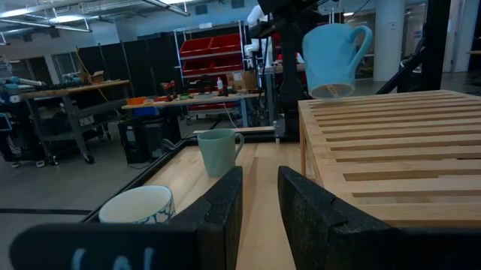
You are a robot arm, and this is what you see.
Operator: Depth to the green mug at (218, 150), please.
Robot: 0.549 metres
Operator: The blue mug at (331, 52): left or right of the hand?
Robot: right
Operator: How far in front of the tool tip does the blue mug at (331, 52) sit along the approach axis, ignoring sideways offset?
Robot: 0.305 metres
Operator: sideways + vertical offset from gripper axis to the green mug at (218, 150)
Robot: 0.066 metres to the left and 0.159 metres down
